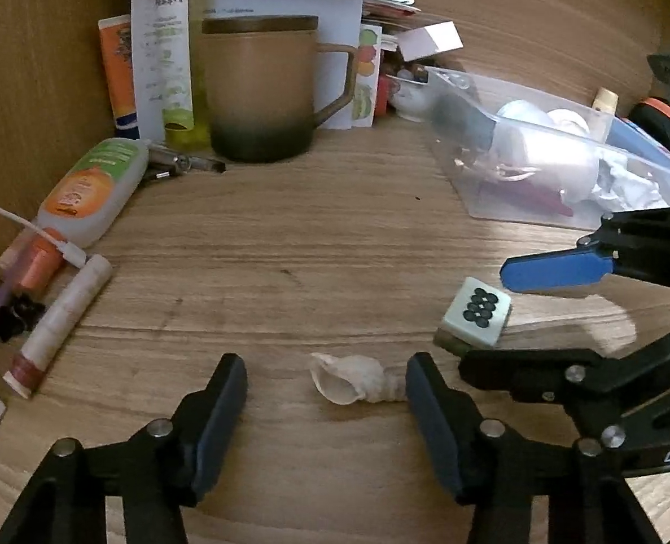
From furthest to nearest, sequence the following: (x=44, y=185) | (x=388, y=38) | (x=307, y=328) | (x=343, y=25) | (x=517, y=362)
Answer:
1. (x=388, y=38)
2. (x=343, y=25)
3. (x=44, y=185)
4. (x=307, y=328)
5. (x=517, y=362)

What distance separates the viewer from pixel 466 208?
0.227 meters

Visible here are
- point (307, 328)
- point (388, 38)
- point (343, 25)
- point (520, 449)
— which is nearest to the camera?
point (520, 449)

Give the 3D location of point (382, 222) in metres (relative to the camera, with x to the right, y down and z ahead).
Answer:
(0.029, -0.030, 0.206)

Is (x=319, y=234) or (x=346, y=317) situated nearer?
(x=346, y=317)

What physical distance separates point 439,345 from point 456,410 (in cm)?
5.8

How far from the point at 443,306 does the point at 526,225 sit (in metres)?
0.116

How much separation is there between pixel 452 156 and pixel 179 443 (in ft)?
0.824

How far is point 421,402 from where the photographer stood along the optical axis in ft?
0.332

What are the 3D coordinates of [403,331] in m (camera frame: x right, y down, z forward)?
(0.030, 0.026, 0.147)

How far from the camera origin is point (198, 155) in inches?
10.27

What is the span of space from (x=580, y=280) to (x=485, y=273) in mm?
55

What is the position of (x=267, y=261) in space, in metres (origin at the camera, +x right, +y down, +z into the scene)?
(-0.035, -0.006, 0.175)

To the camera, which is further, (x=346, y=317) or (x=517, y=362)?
(x=346, y=317)

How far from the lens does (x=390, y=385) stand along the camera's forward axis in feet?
0.403

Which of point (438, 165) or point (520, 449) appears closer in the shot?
point (520, 449)

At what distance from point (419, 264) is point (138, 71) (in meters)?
0.289

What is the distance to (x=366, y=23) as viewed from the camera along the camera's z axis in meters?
0.262

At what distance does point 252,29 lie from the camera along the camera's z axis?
18.2cm

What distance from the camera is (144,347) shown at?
130mm

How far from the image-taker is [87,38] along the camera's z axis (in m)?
0.179

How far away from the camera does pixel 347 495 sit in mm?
95

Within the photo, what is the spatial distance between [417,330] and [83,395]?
147 millimetres
